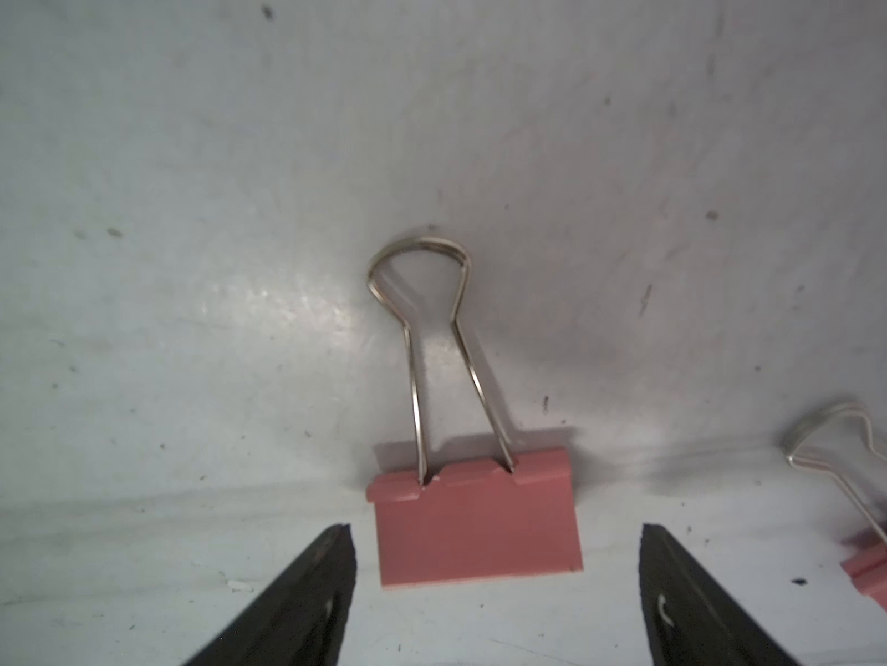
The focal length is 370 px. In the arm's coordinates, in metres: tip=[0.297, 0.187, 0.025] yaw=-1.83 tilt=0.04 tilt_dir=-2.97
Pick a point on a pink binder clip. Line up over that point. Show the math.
Pink binder clip: pixel (478, 519)
Where the gripper would land: (500, 546)
Error right in the image ≈ -0.006 m
Error up in the image ≈ 0.008 m
Image right, in the arm's axes = (cos(yaw), sin(yaw)) = (cos(-1.83), sin(-1.83)) = (-0.256, -0.967)
Image up, in the arm's axes = (-sin(yaw), cos(yaw)) = (0.967, -0.256)
Move = error right · image right + error up · image up = -0.006 · (-0.256, -0.967) + 0.008 · (0.967, -0.256) = (0.009, 0.004) m
Goal = tip + move = (0.297, 0.187) + (0.009, 0.004) = (0.306, 0.191) m
Length of the move = √(0.009² + 0.004²) = 0.010 m
Lined up before moving (within 0.02 m)? 0.010 < 0.02, so yes
